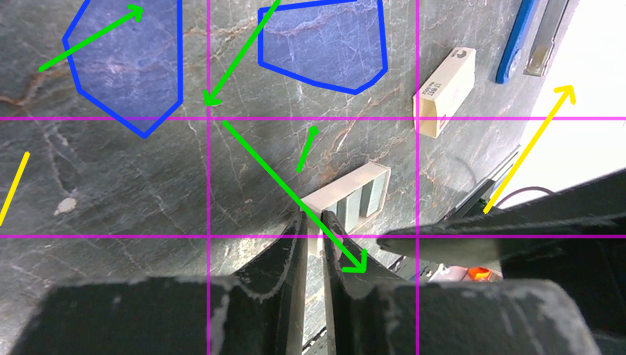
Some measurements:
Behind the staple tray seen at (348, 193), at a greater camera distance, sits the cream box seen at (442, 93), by 3.5cm.
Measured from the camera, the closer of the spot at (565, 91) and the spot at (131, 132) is the spot at (131, 132).
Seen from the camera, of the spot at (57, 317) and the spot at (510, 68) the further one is the spot at (510, 68).
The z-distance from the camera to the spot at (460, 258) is 14.9cm.
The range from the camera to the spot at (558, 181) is 65.3cm.
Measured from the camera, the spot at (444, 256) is 14.8cm away.
